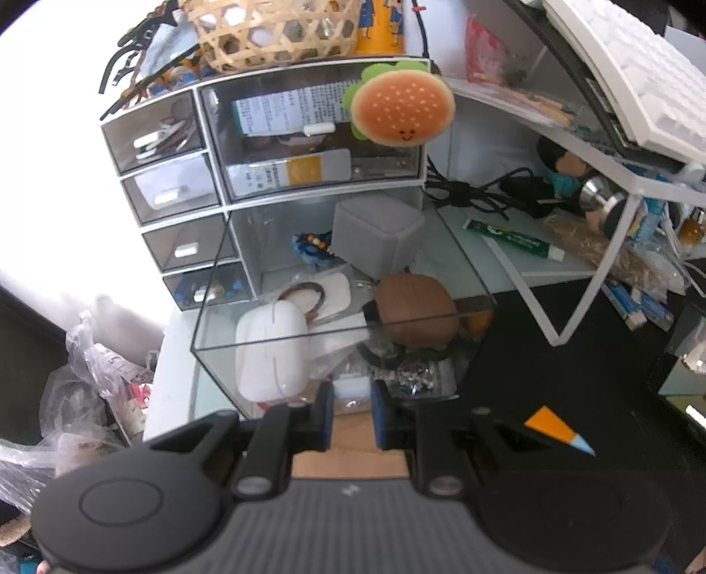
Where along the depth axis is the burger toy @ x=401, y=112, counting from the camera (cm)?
Roughly 15.8 cm.

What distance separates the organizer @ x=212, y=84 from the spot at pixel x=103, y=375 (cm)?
Around 41.9 cm, point to point.

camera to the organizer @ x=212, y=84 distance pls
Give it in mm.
About 151 mm.

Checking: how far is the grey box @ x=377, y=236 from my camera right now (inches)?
8.1 in from the camera.

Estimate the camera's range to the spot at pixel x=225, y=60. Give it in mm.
It's roughly 133 mm from the lens.

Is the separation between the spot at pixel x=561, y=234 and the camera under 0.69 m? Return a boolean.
true

